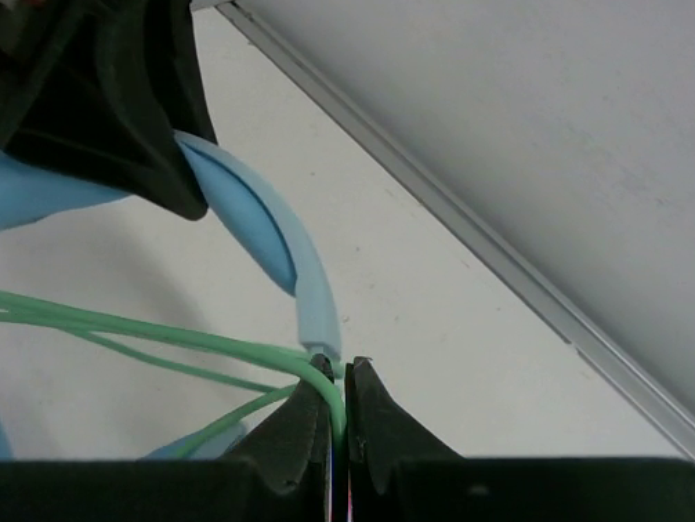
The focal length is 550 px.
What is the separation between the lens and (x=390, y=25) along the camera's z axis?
61.6 centimetres

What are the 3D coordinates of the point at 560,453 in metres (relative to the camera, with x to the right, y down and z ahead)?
(0.184, 0.166, 0.460)

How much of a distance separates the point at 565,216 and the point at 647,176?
94mm

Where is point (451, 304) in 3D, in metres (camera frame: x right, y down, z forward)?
(0.101, 0.043, 0.529)

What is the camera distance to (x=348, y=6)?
652 mm

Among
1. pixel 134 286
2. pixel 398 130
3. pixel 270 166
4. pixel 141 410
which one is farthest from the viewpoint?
pixel 398 130

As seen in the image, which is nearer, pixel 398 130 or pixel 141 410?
pixel 141 410

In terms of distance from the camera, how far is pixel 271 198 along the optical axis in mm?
196

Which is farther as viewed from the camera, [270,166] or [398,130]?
[398,130]

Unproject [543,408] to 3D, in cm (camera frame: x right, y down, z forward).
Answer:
(17.7, 13.2, 48.2)

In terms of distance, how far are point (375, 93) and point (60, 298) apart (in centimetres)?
43.0

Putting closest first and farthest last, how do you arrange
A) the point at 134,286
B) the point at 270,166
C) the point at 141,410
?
the point at 141,410 < the point at 134,286 < the point at 270,166

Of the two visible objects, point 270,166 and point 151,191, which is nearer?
point 151,191

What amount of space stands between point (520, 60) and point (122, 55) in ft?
1.460

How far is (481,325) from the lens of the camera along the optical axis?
0.521 meters

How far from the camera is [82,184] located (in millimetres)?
219

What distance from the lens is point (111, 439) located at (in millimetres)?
411

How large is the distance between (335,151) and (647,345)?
0.388 meters

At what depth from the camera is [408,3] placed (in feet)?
1.915

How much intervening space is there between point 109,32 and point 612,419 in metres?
0.501

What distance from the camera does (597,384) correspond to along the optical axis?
1.651 ft

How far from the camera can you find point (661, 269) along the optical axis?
1.634 ft

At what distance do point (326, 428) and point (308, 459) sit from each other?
0.018m
